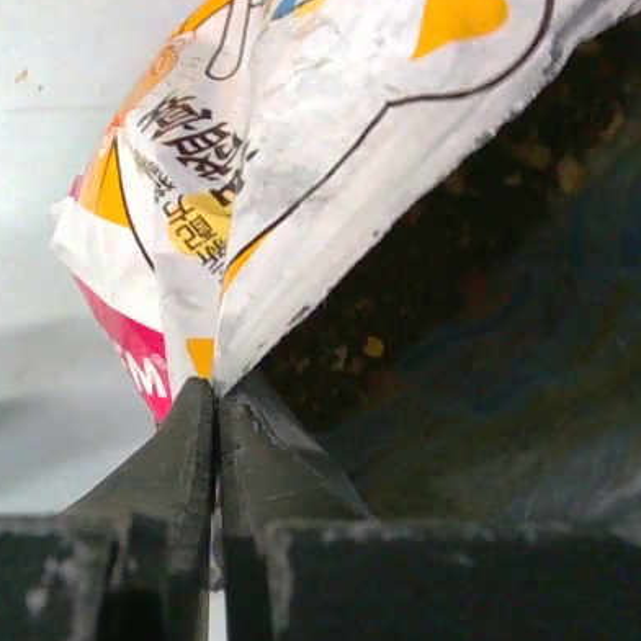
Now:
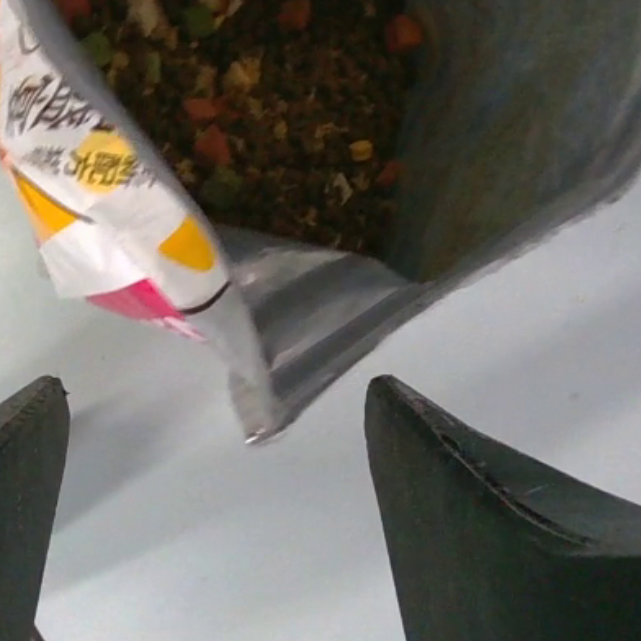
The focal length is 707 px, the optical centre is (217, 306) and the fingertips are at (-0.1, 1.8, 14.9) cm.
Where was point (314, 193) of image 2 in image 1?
[318, 346]
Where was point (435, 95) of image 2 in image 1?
[459, 343]
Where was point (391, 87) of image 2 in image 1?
[430, 308]
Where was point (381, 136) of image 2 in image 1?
[396, 344]
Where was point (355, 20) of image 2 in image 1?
[448, 241]
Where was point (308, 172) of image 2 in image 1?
[326, 328]
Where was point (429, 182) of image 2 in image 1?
[412, 416]
